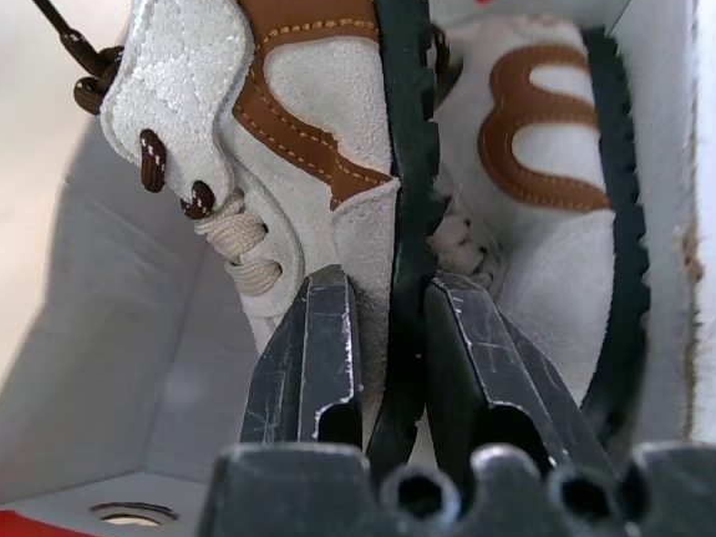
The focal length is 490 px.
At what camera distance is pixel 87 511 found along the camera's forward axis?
0.395 feet

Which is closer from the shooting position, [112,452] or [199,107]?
[199,107]

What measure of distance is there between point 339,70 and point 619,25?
4.32 inches

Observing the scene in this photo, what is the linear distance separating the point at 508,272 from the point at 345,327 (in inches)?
2.39

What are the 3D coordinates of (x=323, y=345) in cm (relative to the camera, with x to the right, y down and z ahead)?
(-0.5, 1.1, 6.7)

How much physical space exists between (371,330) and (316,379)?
0.031m

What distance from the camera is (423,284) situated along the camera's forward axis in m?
0.091

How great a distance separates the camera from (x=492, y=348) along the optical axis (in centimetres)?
6.9

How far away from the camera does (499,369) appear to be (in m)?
0.065

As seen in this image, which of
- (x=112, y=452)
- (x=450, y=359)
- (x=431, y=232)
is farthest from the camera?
(x=112, y=452)

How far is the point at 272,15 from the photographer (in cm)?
9.1

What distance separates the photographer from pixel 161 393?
0.186 m

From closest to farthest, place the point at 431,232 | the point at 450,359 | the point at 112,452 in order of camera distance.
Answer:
the point at 450,359 < the point at 431,232 < the point at 112,452

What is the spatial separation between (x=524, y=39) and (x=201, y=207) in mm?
103

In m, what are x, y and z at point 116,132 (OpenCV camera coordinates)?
(-0.053, -0.030, 0.107)

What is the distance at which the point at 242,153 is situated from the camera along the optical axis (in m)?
0.102

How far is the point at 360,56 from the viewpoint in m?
0.090

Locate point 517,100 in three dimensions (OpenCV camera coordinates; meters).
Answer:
(0.042, -0.044, 0.130)

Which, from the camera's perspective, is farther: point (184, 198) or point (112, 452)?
point (112, 452)

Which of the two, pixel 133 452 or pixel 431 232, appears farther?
pixel 133 452

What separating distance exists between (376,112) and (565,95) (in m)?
0.065

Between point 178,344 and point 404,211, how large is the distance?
0.137m

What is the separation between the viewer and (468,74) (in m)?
0.140
